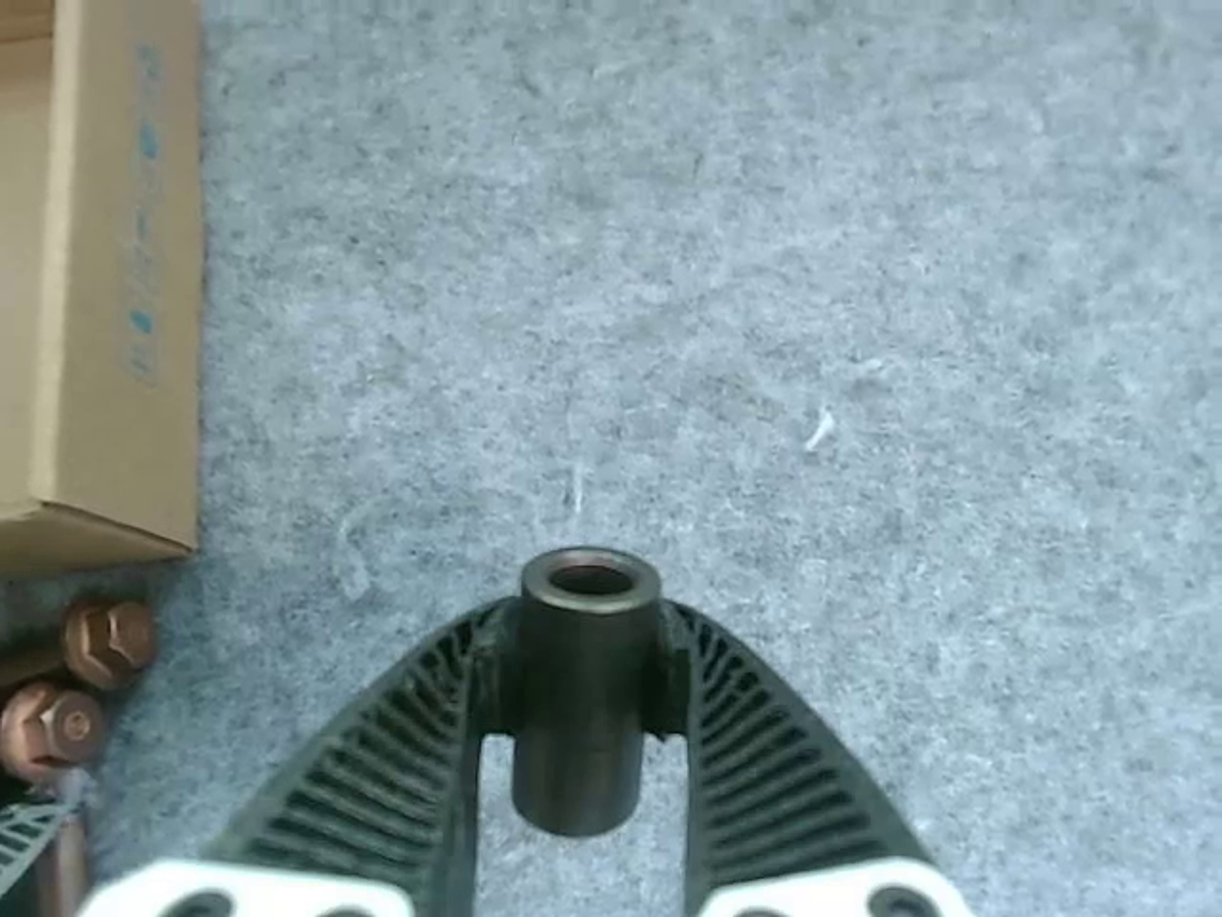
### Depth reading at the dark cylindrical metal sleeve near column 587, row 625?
10.9 cm

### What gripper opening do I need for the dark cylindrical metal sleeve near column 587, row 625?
1.6 cm

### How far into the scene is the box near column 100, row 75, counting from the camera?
18.2 cm

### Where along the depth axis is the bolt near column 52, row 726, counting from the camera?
17.0 cm

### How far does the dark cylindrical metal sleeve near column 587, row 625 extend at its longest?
4.0 cm

